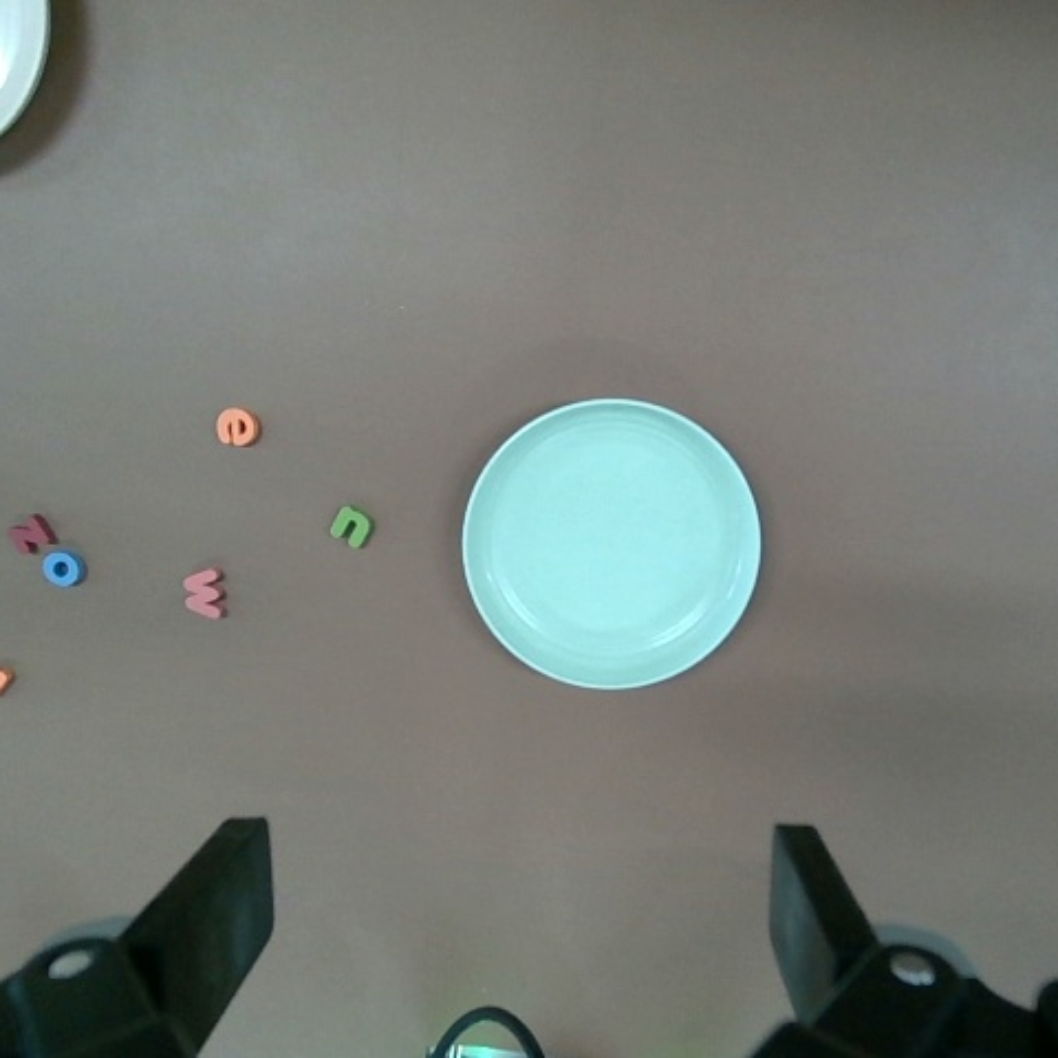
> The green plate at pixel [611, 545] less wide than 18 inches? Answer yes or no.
Yes
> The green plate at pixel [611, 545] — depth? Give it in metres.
0.586
